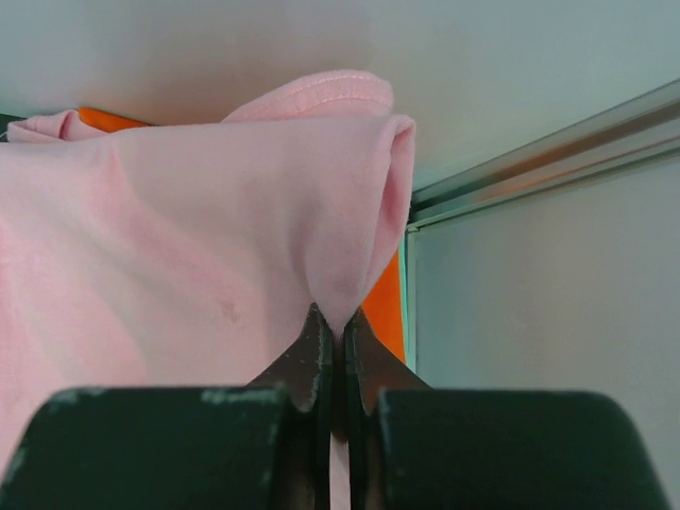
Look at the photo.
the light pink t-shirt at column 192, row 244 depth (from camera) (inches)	7
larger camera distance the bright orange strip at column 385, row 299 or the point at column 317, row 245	bright orange strip at column 385, row 299
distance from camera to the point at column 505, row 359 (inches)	12
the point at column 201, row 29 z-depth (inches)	7
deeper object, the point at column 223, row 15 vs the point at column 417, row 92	point at column 417, row 92
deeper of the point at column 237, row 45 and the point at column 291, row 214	point at column 237, row 45
